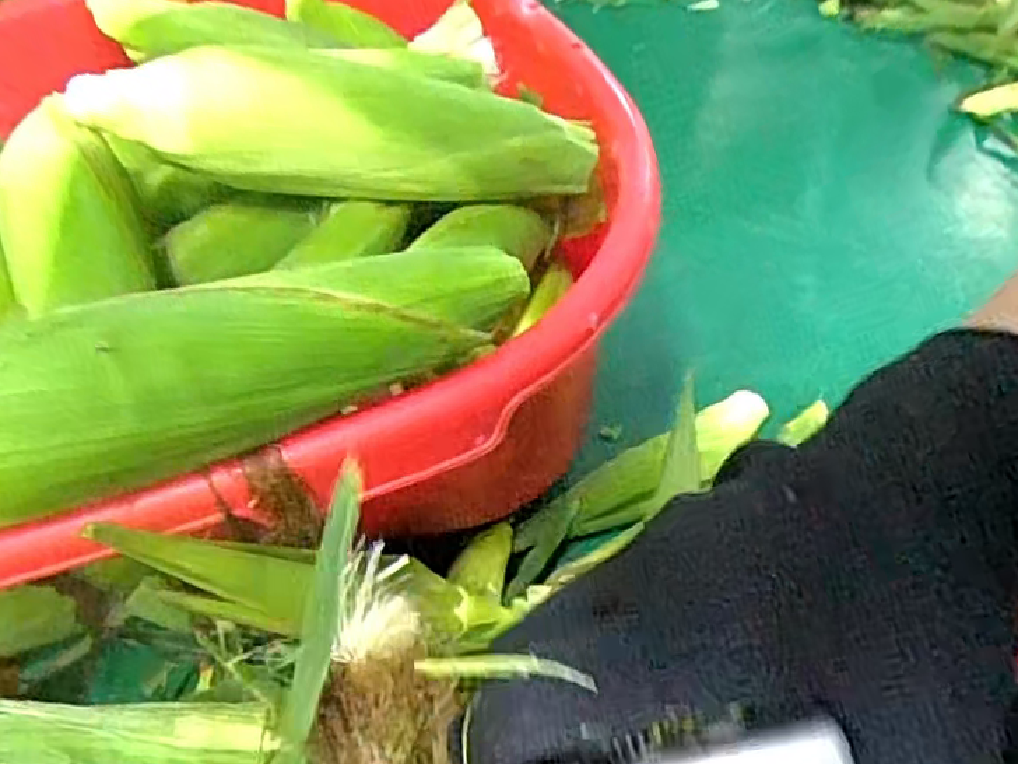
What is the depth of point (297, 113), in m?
0.418
